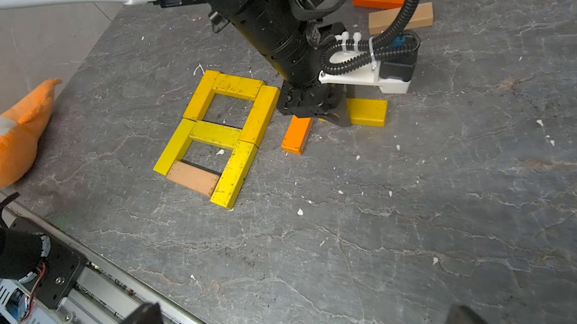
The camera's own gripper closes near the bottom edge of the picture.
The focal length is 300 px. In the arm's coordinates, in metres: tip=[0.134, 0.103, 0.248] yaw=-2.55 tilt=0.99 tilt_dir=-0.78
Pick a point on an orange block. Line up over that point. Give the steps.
Orange block: pixel (296, 134)
Going straight down, the gripper lands at: (377, 320)
Gap right in the picture: about -0.086 m
Gap up in the picture: about 0.207 m
Picture right, in the arm's axes = (cos(yaw), sin(yaw)) = (cos(-2.55), sin(-2.55)) = (-0.830, -0.558)
Picture up, in the arm's axes = (-sin(yaw), cos(yaw)) = (0.558, -0.830)
Move = gap right * picture right + gap up * picture up = -0.086 * (-0.830, -0.558) + 0.207 * (0.558, -0.830) = (0.187, -0.124) m
Target = tip + move = (0.134, 0.103) + (0.187, -0.124) = (0.321, -0.021) m
Length of the move = sqrt(0.187^2 + (-0.124)^2) = 0.224 m
Lined up before moving (within 0.02 m)? 0.224 >= 0.02, so no
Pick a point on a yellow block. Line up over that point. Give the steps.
Yellow block: pixel (367, 113)
Going straight down, the gripper lands at: (377, 320)
Gap right in the picture: about 0.011 m, ignoring height (the point only appears left of the landing spot because of the viewpoint)
Gap up in the picture: about 0.220 m
Picture right, in the arm's axes = (cos(yaw), sin(yaw)) = (cos(-2.55), sin(-2.55)) = (-0.830, -0.558)
Picture up, in the arm's axes = (-sin(yaw), cos(yaw)) = (0.558, -0.830)
Move = gap right * picture right + gap up * picture up = 0.011 * (-0.830, -0.558) + 0.220 * (0.558, -0.830) = (0.114, -0.189) m
Target = tip + move = (0.134, 0.103) + (0.114, -0.189) = (0.248, -0.086) m
Length of the move = sqrt(0.114^2 + (-0.189)^2) = 0.221 m
Lined up before moving (within 0.02 m)? 0.221 >= 0.02, so no
